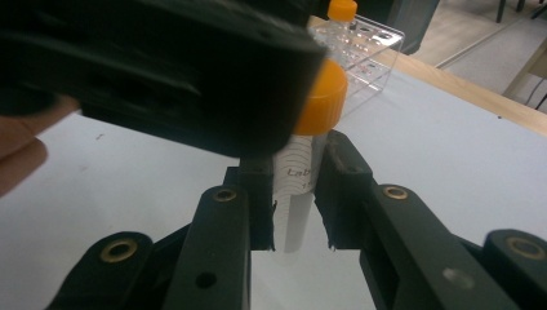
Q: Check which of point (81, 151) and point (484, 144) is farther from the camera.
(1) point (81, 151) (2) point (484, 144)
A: (2)
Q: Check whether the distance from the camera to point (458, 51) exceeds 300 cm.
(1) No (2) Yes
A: (1)
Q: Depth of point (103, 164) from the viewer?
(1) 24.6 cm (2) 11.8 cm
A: (1)
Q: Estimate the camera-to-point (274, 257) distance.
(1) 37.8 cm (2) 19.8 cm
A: (2)
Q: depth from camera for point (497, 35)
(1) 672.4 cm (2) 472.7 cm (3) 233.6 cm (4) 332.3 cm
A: (3)
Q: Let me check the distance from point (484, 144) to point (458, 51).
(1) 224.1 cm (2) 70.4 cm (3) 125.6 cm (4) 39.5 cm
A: (1)
